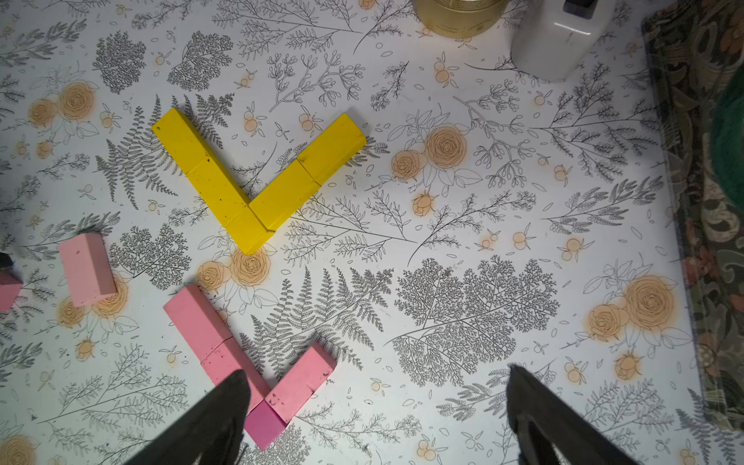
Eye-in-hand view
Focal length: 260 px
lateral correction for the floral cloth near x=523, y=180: right
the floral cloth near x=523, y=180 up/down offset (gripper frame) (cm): 2.0 up
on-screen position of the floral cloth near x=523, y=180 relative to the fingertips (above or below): above
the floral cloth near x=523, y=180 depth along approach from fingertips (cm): 18.0
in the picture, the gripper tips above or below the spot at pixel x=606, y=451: above
